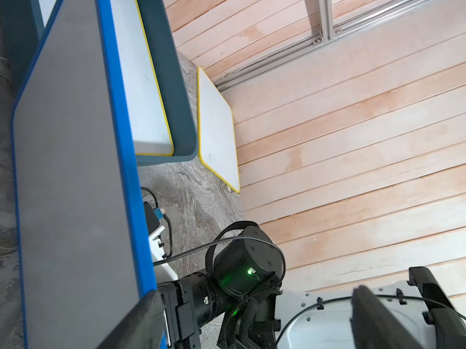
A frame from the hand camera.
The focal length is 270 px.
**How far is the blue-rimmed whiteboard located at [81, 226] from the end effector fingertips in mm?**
about 119 mm

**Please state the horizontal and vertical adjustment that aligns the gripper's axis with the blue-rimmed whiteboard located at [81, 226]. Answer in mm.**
left by 102 mm; down by 21 mm

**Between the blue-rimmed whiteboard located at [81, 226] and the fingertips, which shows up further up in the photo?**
the blue-rimmed whiteboard located at [81, 226]

